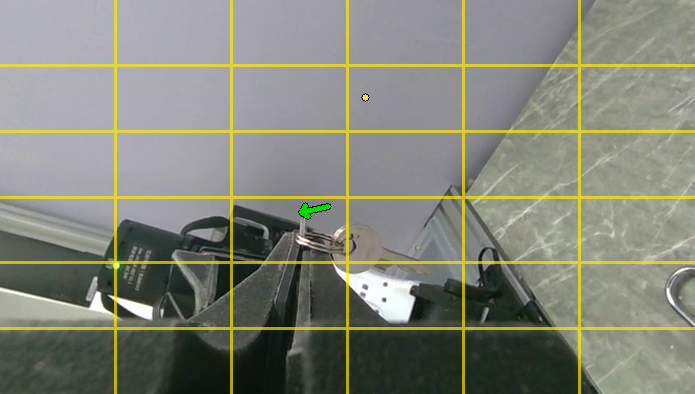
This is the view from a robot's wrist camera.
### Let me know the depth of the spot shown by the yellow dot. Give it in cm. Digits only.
69.6

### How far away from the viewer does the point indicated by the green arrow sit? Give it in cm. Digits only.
79.3

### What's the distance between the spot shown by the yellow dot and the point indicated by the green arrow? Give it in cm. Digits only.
23.0

